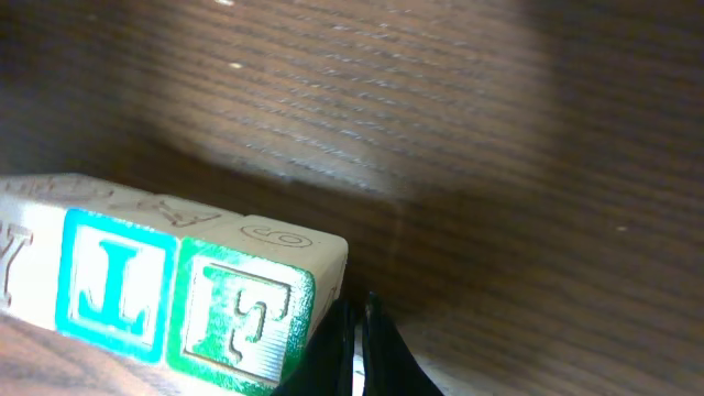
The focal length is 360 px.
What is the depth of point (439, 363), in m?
0.09
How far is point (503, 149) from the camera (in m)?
0.09
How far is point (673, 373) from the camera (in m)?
0.08
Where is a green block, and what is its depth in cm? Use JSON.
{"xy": [243, 295], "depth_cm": 7.0}
